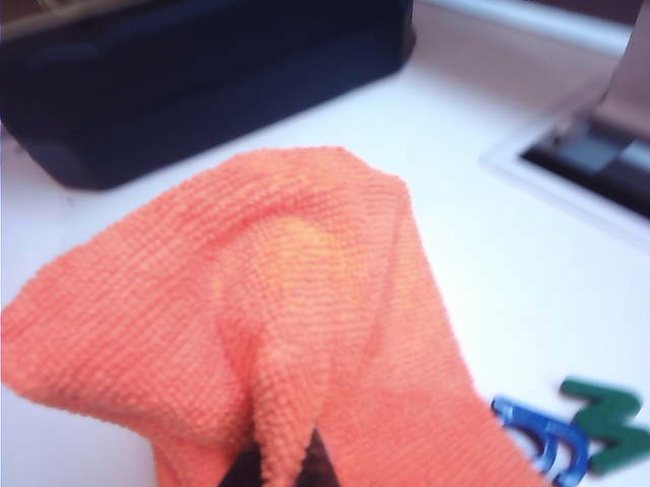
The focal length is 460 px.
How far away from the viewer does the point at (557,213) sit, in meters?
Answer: approximately 0.230 meters
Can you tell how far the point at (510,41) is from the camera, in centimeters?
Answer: approximately 36.2 centimeters
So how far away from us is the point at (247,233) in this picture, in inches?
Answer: approximately 3.9 inches
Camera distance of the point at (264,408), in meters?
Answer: approximately 0.084 meters
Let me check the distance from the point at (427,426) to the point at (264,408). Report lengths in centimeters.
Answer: approximately 6.4 centimeters
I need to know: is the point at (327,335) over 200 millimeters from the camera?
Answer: nope
